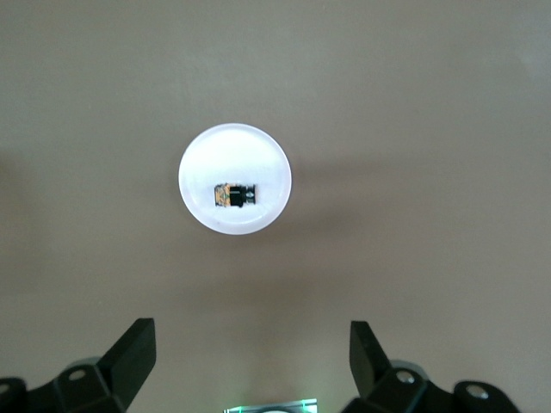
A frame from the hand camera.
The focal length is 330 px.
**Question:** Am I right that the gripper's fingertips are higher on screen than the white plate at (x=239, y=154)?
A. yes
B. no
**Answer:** B

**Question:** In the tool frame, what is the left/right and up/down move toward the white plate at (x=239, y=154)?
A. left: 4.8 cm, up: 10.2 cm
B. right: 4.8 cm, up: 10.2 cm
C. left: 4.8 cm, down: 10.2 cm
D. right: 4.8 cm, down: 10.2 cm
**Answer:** A

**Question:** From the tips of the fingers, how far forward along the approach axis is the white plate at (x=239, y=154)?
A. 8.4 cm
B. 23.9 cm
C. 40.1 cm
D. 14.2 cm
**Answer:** C

